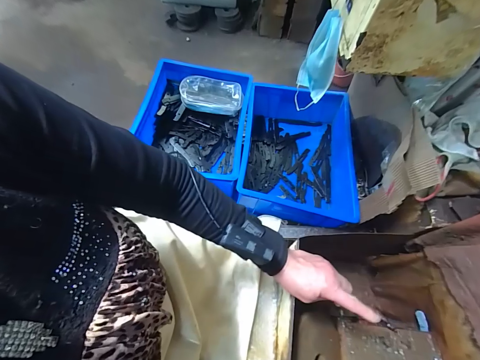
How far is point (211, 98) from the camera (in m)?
0.745
